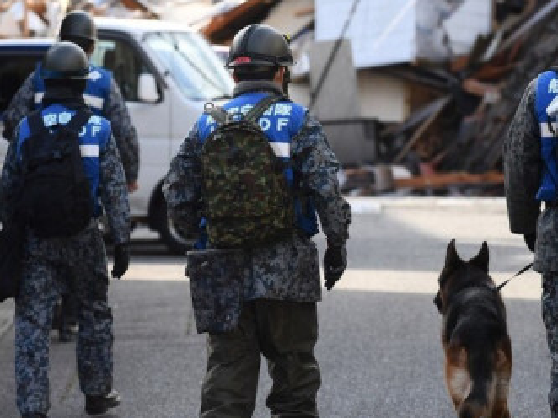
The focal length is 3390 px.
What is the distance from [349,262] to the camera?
96.9 feet

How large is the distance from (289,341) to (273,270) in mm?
306

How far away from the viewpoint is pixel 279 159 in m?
12.8

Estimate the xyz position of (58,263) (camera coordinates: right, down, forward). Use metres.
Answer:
(-1.06, 0.26, 16.31)

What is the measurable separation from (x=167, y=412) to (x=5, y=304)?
29.5 ft

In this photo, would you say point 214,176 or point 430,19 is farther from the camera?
point 430,19

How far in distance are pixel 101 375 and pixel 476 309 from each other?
3054 mm

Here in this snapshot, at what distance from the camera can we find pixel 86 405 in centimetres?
1662

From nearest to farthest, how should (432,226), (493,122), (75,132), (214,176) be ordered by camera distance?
(214,176) → (75,132) → (432,226) → (493,122)

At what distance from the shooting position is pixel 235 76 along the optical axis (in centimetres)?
1334

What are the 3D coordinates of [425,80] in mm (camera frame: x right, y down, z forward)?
(2275, -2000, 52555)

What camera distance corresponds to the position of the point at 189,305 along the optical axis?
24.4 meters

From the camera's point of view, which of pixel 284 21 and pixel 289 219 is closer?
pixel 289 219

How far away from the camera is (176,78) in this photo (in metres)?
31.3

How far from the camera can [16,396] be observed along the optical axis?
16911 millimetres

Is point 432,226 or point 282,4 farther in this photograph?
point 282,4

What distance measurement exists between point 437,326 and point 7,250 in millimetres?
6304

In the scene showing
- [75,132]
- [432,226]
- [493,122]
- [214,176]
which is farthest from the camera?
[493,122]

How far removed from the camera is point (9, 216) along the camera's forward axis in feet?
52.9

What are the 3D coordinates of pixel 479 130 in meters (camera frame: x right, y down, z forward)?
(2.91, -1.14, 49.22)

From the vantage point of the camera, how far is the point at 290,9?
55849 millimetres

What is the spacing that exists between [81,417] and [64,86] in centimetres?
164

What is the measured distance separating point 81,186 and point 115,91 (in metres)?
4.53
